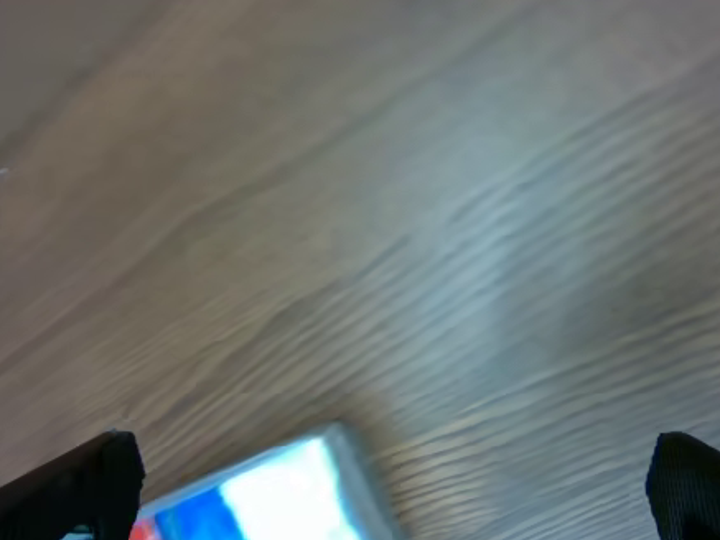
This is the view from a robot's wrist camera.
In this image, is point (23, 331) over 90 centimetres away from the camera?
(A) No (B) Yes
A

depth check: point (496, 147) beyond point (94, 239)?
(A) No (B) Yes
A

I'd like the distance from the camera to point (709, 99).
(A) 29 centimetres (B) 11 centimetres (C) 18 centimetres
A

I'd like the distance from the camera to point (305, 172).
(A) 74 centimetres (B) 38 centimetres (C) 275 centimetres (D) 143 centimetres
B

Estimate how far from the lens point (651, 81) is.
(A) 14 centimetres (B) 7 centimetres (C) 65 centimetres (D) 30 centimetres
D

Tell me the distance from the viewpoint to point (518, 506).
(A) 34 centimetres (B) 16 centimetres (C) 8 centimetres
A

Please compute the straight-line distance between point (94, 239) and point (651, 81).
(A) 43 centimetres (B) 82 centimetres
A

